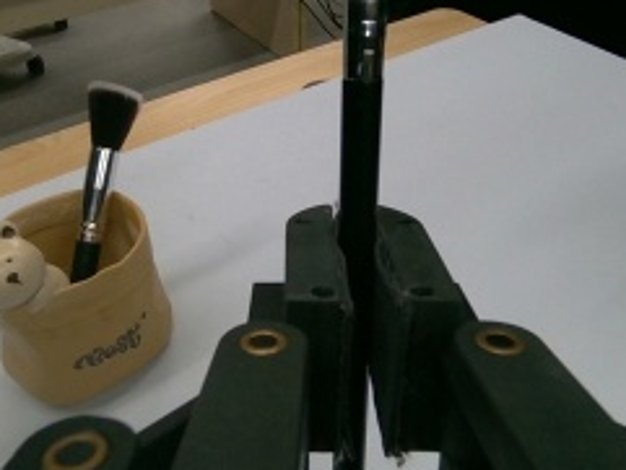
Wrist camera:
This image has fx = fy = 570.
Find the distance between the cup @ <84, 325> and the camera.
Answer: 24.5 cm
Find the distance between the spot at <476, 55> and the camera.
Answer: 55.3 cm
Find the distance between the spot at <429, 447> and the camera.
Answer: 8.5 cm
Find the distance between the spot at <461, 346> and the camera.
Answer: 7.3 cm
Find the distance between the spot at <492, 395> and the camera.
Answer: 6.4 cm
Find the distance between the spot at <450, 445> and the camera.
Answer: 7.9 cm
